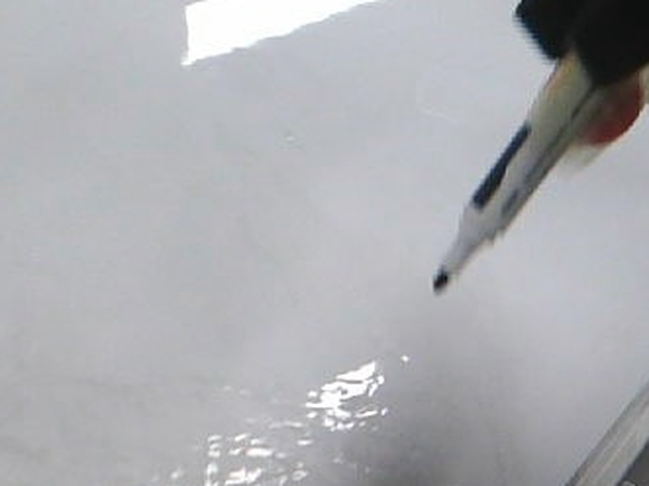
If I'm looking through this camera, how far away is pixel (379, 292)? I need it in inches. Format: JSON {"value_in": 17.1}
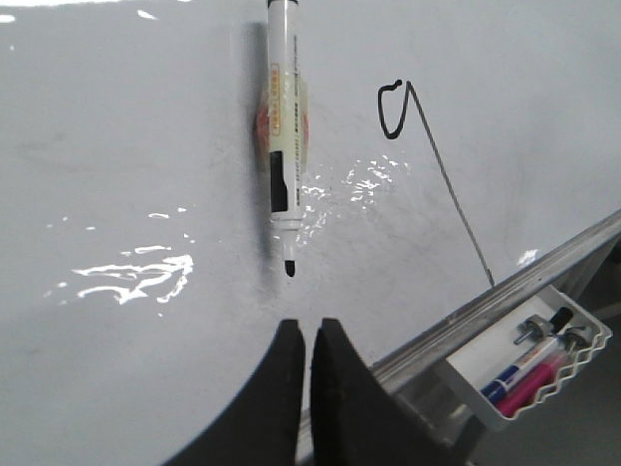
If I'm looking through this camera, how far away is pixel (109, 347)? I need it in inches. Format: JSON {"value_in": 8.3}
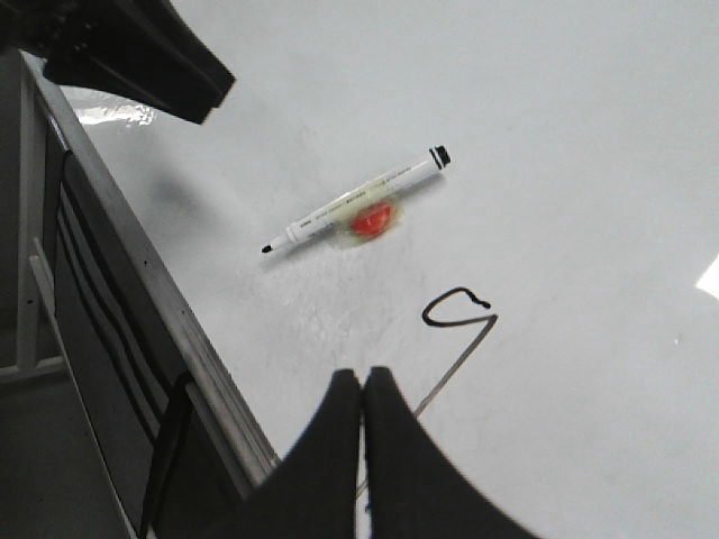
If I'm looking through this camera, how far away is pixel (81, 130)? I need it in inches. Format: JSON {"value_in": 21.3}
